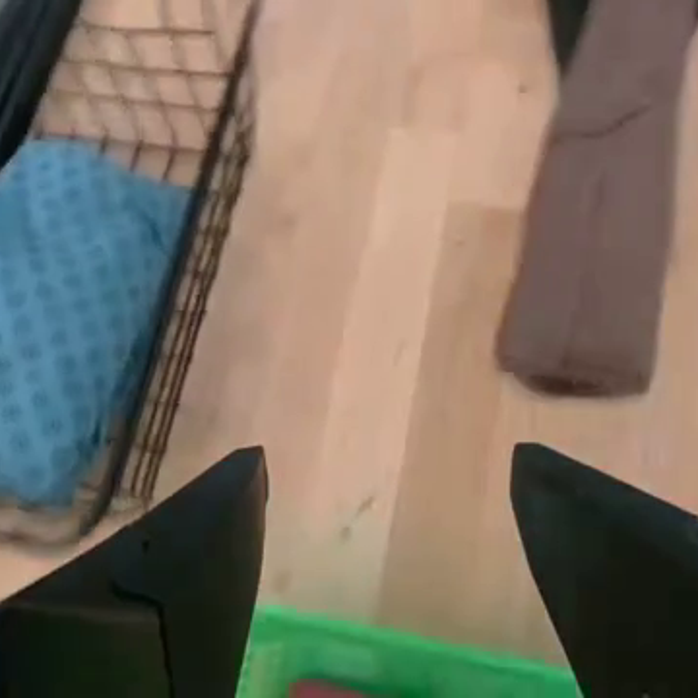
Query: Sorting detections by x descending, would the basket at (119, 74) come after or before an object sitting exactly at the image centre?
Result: after
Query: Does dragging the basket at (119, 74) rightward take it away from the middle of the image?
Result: no
